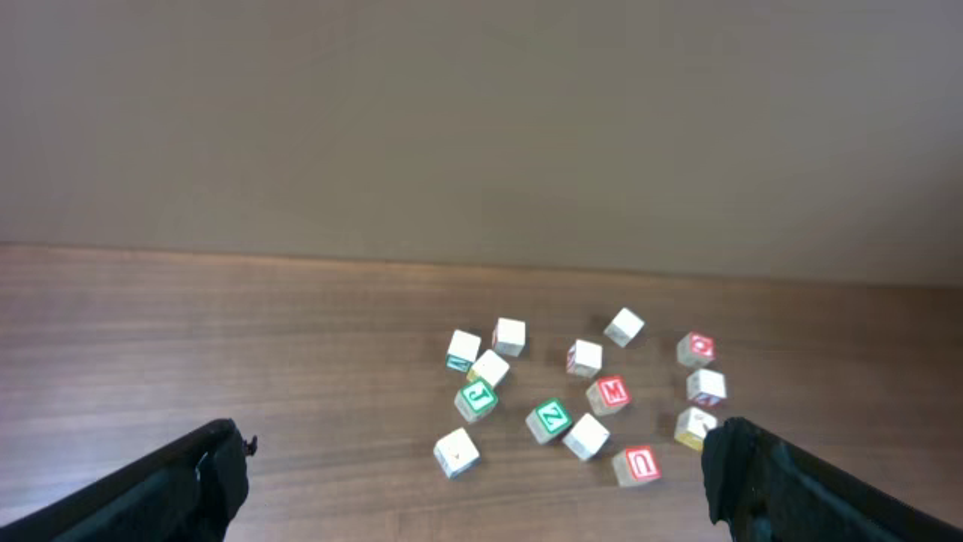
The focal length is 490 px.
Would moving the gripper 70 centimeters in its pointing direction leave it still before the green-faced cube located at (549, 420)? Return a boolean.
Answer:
false
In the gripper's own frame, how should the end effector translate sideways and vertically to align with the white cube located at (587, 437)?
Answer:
right 10.5 centimeters, down 28.9 centimeters
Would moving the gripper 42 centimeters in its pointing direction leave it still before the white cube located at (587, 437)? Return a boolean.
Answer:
false
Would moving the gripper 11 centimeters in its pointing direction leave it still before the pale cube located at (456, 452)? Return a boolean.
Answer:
true
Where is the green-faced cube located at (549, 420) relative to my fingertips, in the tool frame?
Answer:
right 6.7 centimeters, down 27.5 centimeters, forward 30.2 centimeters
